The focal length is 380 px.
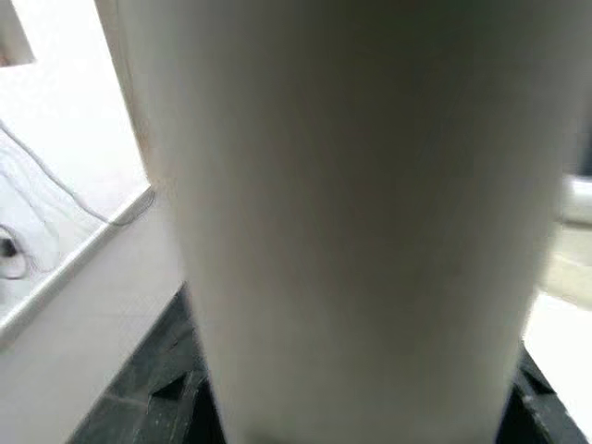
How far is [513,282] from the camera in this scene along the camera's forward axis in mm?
46

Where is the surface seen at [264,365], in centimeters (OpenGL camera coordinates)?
(-0.5, -2.1, -5.2)

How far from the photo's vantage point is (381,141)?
1.40 inches

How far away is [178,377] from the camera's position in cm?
6.2

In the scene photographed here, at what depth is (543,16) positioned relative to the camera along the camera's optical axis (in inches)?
1.23

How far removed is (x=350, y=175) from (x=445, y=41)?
0.01 meters

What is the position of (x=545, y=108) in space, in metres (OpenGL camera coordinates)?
(0.024, 0.010, -0.035)

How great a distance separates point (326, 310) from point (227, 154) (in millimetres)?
22

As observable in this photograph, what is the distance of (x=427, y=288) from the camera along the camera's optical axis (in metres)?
0.04

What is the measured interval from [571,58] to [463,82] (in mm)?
10

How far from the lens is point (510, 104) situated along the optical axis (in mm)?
35

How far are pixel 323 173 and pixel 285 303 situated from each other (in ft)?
0.06

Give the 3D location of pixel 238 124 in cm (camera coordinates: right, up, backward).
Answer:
(-0.6, 0.9, -3.5)

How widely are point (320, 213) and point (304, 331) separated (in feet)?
0.06

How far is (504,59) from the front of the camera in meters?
0.03

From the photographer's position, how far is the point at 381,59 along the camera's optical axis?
32 millimetres

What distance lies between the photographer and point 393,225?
4.0 centimetres
